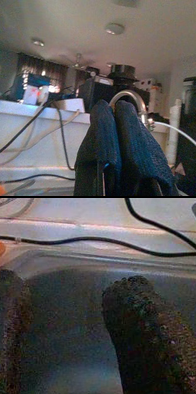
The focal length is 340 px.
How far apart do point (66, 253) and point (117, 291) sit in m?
0.364

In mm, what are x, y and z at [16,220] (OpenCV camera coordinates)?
(-128, -120, 513)

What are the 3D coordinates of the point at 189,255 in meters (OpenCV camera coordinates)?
(0.126, -0.057, 0.491)

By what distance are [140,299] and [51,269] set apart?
12.81 inches

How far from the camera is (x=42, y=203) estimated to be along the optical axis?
0.500 meters

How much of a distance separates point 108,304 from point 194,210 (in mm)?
349

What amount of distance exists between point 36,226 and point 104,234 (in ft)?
0.345

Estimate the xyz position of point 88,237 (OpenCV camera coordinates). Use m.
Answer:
(-0.015, -0.087, 0.501)

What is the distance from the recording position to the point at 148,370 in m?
0.079

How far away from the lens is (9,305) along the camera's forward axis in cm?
8.0

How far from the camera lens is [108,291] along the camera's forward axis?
10.6 cm

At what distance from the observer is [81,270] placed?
1.386 ft

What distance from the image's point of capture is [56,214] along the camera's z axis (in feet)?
1.655

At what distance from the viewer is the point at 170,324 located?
0.078 metres

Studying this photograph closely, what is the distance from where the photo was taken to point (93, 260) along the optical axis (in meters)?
0.446

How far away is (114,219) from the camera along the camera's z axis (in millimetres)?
499

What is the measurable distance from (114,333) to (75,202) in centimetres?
42.3
